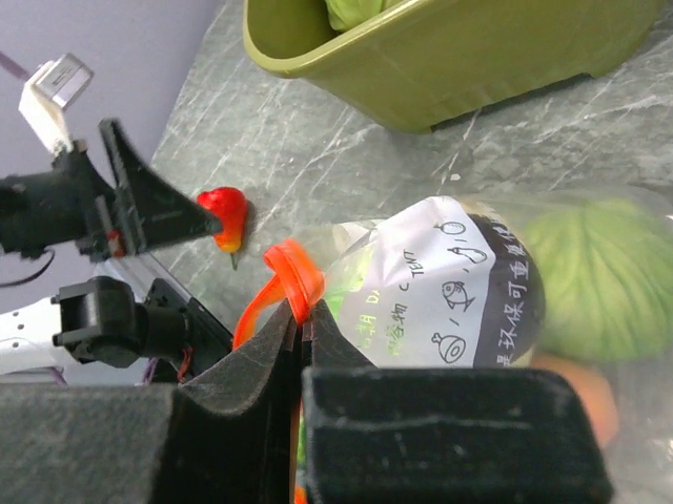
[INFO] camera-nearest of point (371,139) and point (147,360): point (371,139)
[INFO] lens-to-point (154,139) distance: 73.6cm
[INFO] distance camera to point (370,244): 15.7cm
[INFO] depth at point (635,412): 27.7cm
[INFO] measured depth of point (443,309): 15.6cm
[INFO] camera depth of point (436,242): 16.2cm
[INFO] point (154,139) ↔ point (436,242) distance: 68.9cm
